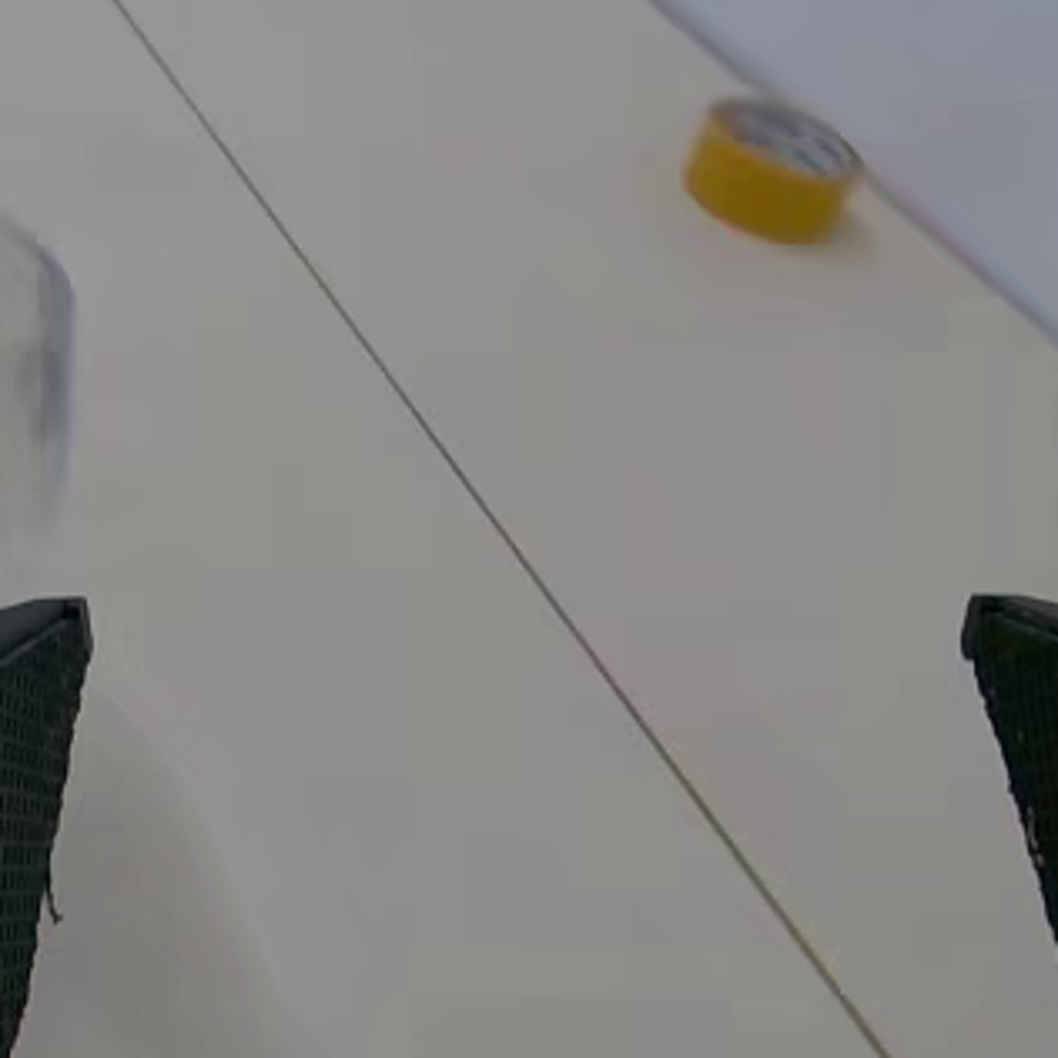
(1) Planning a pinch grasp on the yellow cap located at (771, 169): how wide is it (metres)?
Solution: ~0.075 m
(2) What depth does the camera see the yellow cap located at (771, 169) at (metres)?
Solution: ~0.637 m
